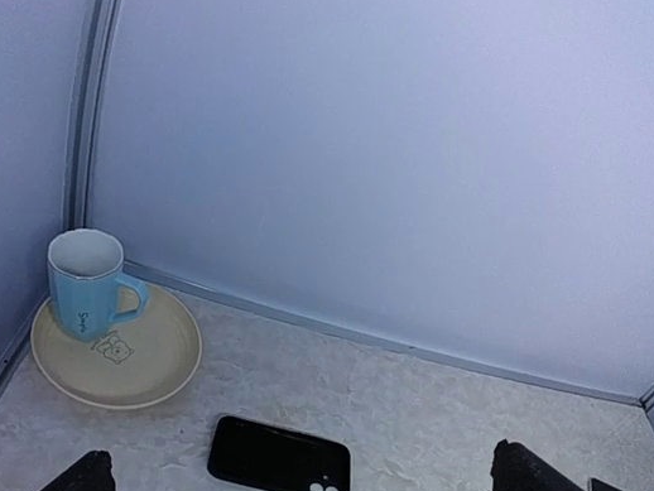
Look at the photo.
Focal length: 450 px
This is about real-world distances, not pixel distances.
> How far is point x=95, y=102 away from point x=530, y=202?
Around 22.2 inches, point to point.
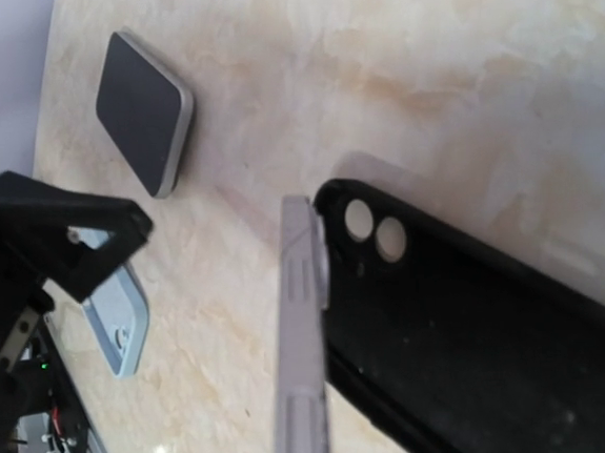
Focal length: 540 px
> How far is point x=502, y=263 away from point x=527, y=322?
Around 0.7 inches, point to point.
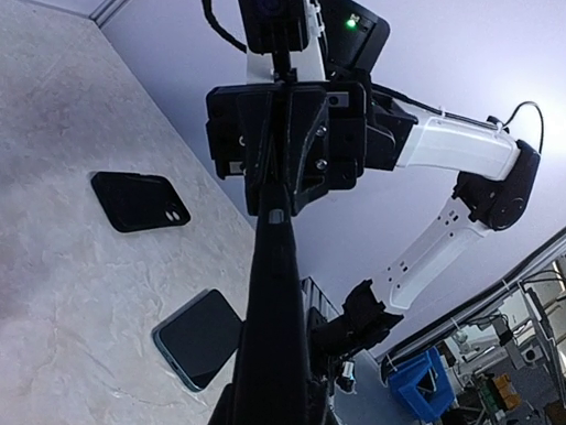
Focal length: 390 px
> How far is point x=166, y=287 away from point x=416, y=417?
Around 30.4 inches, point to point.
